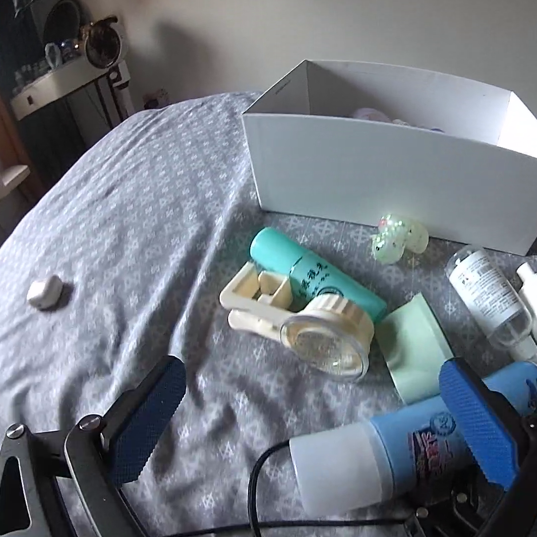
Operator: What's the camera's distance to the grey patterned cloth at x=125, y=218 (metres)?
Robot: 0.334 m
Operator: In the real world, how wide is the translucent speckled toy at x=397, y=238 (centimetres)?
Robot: 5.0 cm
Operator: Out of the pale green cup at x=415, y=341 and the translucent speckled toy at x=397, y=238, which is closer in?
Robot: the pale green cup
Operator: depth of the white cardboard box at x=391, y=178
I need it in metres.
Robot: 0.234 m
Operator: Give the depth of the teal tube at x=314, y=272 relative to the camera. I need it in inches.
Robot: 9.1 in
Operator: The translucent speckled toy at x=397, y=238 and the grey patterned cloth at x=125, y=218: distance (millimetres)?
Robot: 322 mm
